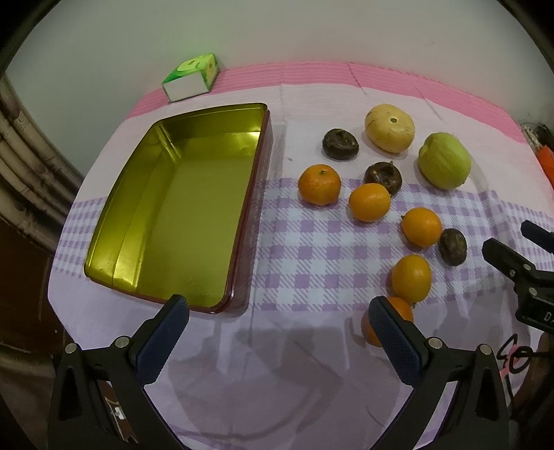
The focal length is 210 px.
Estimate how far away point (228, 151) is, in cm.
25.8
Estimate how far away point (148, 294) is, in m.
0.19
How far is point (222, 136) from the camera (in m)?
0.27
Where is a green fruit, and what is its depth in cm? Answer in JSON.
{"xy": [443, 160], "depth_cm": 16.6}
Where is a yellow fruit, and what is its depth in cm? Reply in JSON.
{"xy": [410, 275], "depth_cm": 14.0}
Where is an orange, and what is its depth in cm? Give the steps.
Location: (320, 181)
Opposite edges: (298, 190), (340, 180)
Apparent size = √((340 − 298)² + (190 − 180)²) = 43 px
Physical size ≈ 4.0 cm
Depth = focal length × physical size / apparent size = 210 × 4.0 / 43 = 19.5 cm
